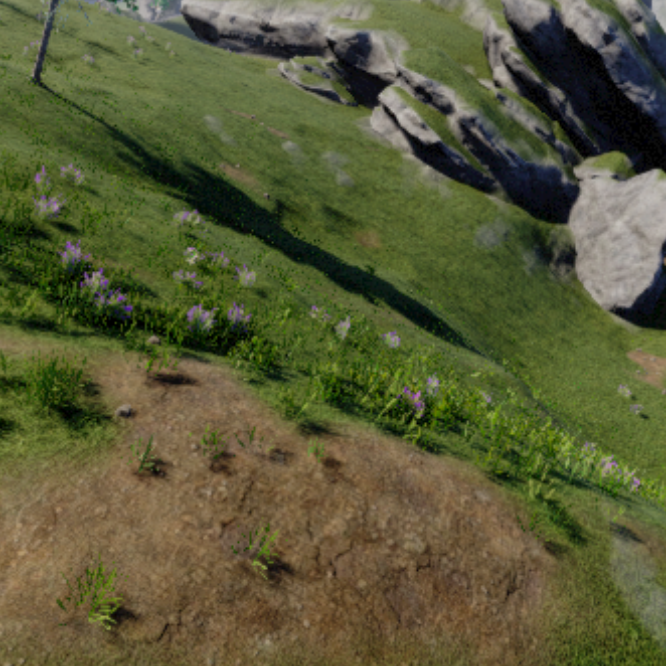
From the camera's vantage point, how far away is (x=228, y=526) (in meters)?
8.73

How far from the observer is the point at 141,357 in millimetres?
11400

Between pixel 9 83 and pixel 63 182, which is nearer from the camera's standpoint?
pixel 63 182

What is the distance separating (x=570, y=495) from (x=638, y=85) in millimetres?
37936

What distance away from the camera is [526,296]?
36.3 metres

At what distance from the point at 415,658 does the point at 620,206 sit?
3836 cm

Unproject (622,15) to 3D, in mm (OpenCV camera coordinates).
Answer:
(19777, -21693, 40699)

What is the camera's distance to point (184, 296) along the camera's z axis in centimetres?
1584

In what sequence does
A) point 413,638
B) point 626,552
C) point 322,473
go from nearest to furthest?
point 413,638 → point 322,473 → point 626,552

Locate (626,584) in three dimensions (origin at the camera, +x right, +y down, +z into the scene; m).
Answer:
(4.66, 3.89, 10.50)

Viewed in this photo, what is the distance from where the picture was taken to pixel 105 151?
23909 millimetres

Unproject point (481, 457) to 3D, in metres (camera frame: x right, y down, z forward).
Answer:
(2.82, 2.26, 12.32)

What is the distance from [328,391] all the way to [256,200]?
1809cm

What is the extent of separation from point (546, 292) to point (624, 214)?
8.11 m

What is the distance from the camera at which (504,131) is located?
41069 mm

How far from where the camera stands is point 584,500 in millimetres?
12176

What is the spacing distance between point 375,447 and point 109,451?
418 cm

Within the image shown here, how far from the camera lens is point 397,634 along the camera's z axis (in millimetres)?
8479

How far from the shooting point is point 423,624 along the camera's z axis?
8726 millimetres

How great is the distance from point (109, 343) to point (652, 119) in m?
41.4

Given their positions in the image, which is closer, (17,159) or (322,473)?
(322,473)

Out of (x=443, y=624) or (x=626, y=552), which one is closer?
(x=443, y=624)

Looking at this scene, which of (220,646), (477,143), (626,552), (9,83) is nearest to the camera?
(220,646)
